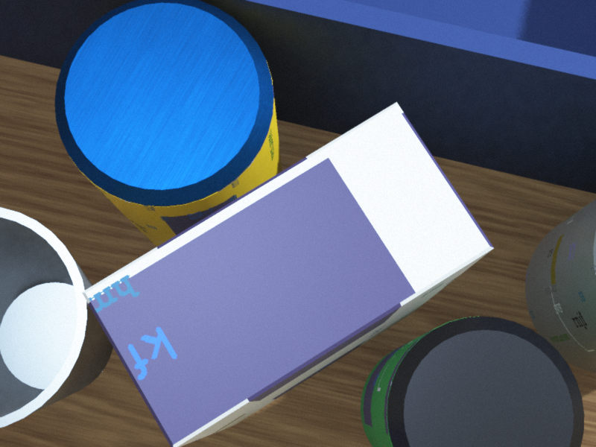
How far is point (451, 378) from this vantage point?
24.9 cm

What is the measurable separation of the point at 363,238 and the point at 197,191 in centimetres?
7.8

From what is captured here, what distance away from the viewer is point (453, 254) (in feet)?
0.686

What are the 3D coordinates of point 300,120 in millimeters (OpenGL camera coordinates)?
(1, 44, -394)

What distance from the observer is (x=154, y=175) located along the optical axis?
10.71 inches

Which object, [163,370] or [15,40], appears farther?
[15,40]

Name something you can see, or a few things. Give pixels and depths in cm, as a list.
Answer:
- can (168, 112): 27.5 cm

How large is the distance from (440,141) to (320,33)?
9.8 centimetres

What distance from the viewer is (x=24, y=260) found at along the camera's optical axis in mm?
351

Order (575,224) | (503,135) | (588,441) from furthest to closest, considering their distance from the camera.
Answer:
(588,441) → (503,135) → (575,224)

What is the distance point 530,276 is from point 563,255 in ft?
0.157

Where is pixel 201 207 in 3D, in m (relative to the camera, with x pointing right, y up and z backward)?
(-0.030, 0.005, -0.285)

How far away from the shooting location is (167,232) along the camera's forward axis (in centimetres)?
31.9

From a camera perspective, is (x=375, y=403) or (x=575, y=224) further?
(x=575, y=224)

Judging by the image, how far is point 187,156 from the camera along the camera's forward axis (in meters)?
0.273

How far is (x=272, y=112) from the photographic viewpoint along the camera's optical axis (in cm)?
27.9

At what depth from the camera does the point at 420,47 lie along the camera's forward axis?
28.7cm

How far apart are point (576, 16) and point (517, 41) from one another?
0.141m
